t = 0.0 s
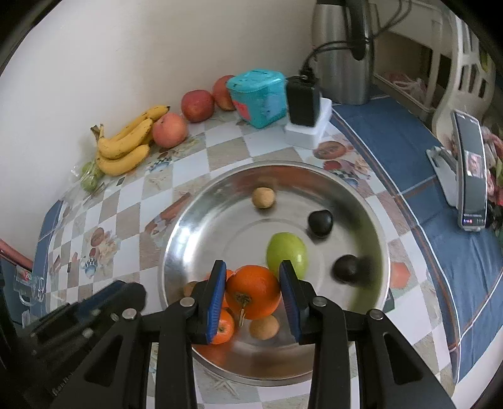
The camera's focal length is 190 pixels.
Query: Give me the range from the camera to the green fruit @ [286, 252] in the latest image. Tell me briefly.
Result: It's 0.165 m away.
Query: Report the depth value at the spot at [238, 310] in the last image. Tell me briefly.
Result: Looks like 0.112 m.
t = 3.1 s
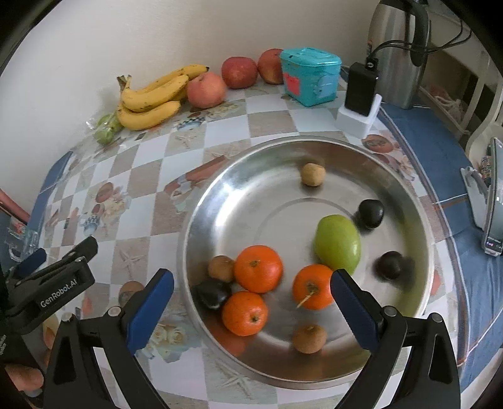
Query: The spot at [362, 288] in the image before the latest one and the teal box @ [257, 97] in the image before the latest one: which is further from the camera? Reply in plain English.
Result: The teal box @ [257, 97] in the image before the latest one, I'd say.
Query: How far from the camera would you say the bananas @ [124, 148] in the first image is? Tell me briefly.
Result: It's 0.319 m away.
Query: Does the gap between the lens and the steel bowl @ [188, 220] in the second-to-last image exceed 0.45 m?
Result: no
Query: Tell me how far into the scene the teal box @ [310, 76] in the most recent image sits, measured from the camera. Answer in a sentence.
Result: The camera is 0.212 m from the teal box @ [310, 76] in the most recent image.
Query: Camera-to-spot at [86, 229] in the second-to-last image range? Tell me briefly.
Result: Roughly 0.311 m.
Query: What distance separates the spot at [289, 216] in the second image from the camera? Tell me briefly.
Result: Roughly 0.190 m from the viewpoint.
